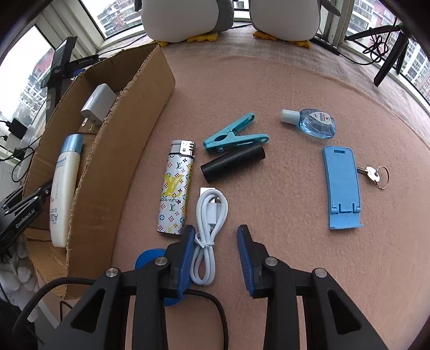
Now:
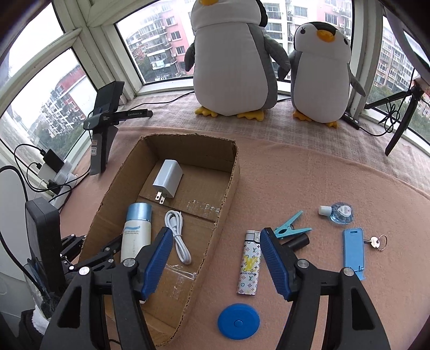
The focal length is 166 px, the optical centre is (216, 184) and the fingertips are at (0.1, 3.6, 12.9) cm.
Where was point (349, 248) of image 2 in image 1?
[336, 174]
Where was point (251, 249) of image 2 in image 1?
[175, 164]
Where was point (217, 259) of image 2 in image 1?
[138, 184]
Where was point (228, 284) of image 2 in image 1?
[149, 219]
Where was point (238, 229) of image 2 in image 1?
[165, 143]
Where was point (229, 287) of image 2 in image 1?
[150, 223]
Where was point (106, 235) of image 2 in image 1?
[44, 177]
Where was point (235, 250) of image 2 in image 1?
[159, 170]
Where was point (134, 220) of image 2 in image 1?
[63, 152]
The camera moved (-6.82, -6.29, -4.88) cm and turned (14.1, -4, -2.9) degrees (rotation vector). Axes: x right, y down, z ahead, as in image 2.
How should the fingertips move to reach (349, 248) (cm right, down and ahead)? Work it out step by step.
In image 1: (336, 174)
Lens distortion: too large to triangulate
Depth by eye ~ 16.1 cm
Right of the camera ~ 18.4 cm
Down from the camera ~ 8.7 cm
From the fingertips = (right, down, depth) - fingertips = (18.4, 8.7, 16.1) - (0.1, 3.6, 12.9) = (18.3, 5.1, 3.2) cm
Between the fingers? no
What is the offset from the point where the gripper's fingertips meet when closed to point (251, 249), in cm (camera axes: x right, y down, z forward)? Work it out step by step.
In image 1: (175, 164)
Lens distortion: small
With the camera's turn undone = (175, 164) rotated by (-14.1, 4, 2.9) degrees = (187, 203)
Parallax in x = 187 - 251 = -64 px
Pixels from centre = 187 - 216 = -29 px
Depth = (focal length * move right - pixels from centre * move ahead) / parallax = (166 * (-6.82) - (-29) * (-4.88)) / (-64) = (-1132.12 - 141.52) / (-64) = -1273.64 / (-64) = 19.9 cm
Right of the camera ~ 4.5 cm
Down from the camera ~ 8.3 cm
From the fingertips = (right, down, depth) - fingertips = (4.5, 8.3, 19.9) - (0.1, 3.6, 12.9) = (4.4, 4.7, 7.0) cm
Between the fingers? no
